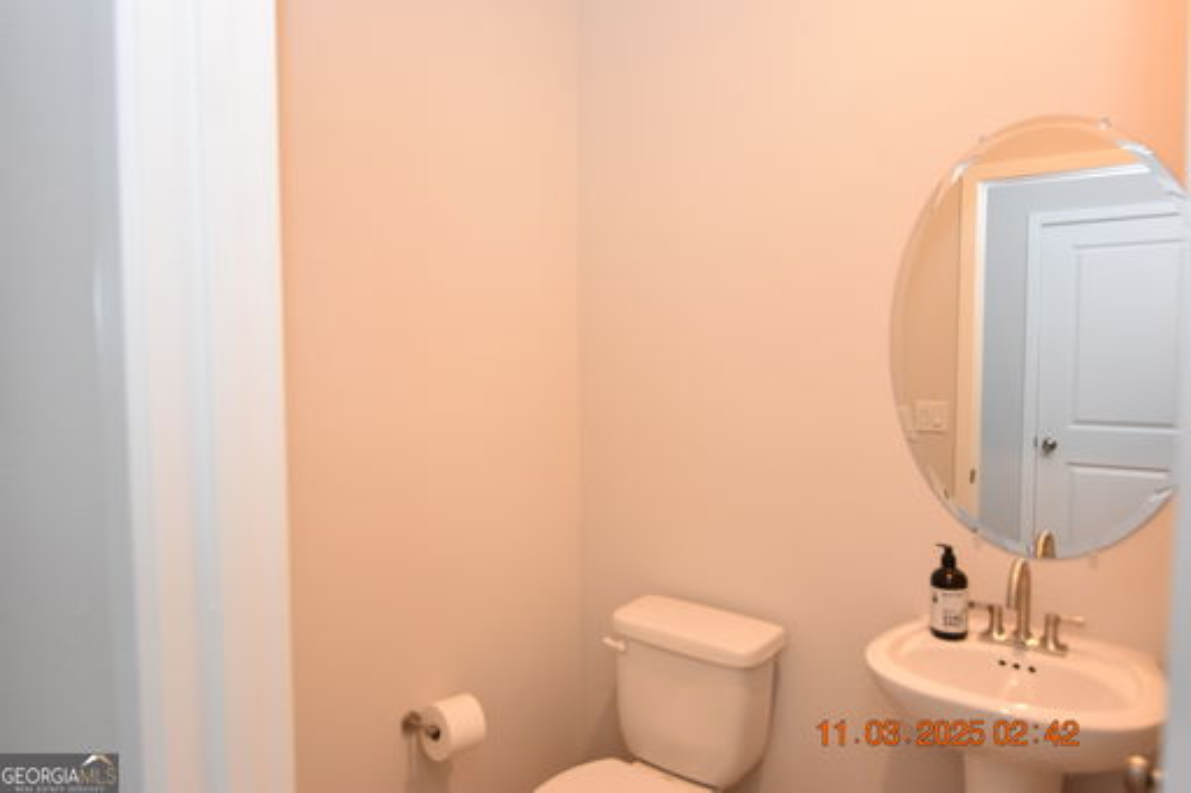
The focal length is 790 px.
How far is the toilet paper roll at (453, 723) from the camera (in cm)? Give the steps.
Edges: (453, 694), (453, 756)
Real span ≈ 15.6 cm
Span in the image = 756 − 694 = 62 px
Distance = focal length × real span ÷ span in the image = 790 × 15.6 ÷ 62 = 198.8 cm
